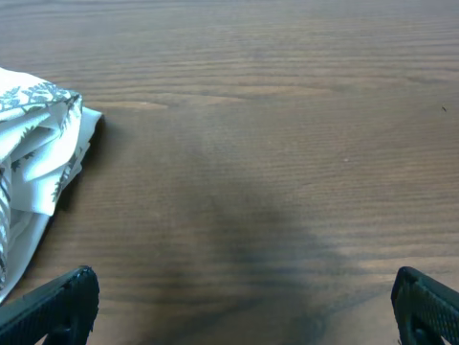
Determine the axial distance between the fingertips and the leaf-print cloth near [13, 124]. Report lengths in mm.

84

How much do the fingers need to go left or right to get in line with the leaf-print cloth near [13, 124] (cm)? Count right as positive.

-11.7

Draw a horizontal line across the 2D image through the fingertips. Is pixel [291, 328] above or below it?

below

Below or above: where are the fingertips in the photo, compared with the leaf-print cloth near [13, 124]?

below

